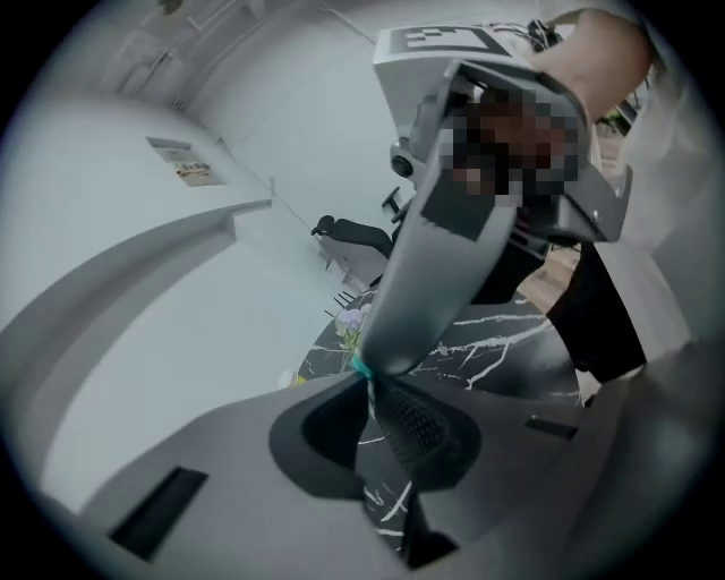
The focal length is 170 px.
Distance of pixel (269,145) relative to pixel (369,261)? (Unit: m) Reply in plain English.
~1.57 m
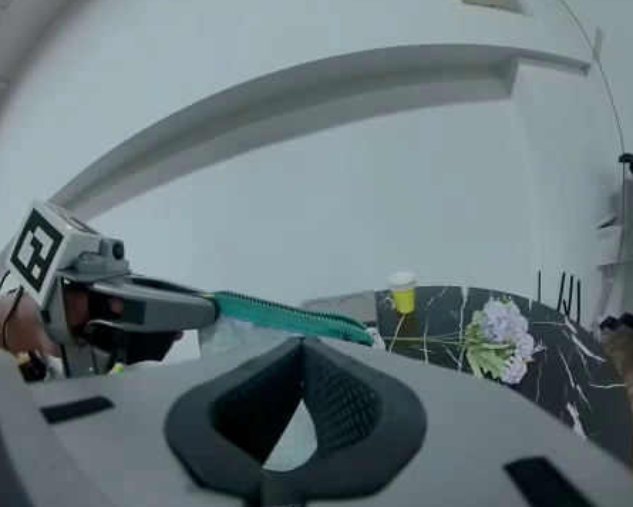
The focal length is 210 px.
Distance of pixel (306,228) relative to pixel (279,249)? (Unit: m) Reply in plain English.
~0.12 m
